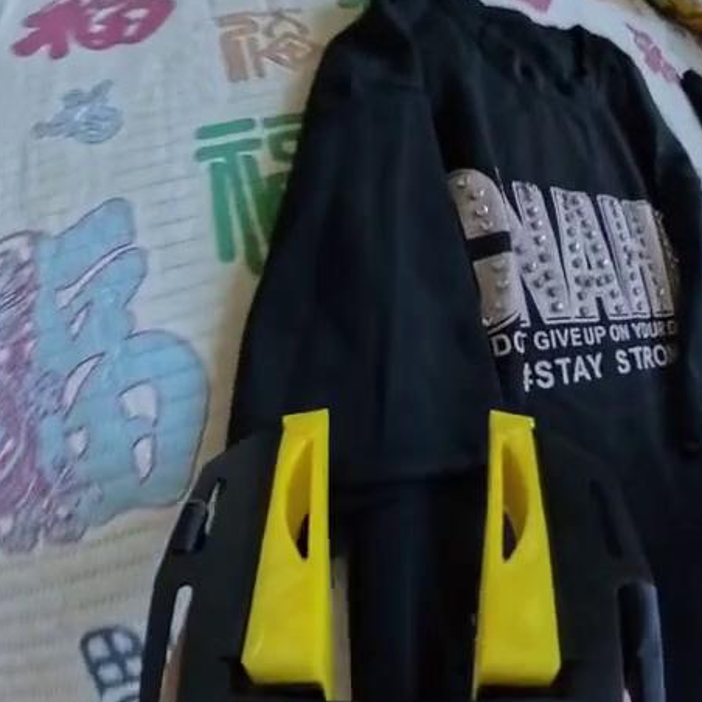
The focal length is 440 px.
the spot at pixel <522, 235> z-depth ... 0.312 m.
the spot at pixel <567, 354> z-depth ... 0.296 m.
the spot at pixel <247, 357> z-depth ... 0.233 m.
the spot at pixel <69, 528> z-depth ... 0.205 m.
the spot at pixel <448, 145> z-depth ... 0.308 m.
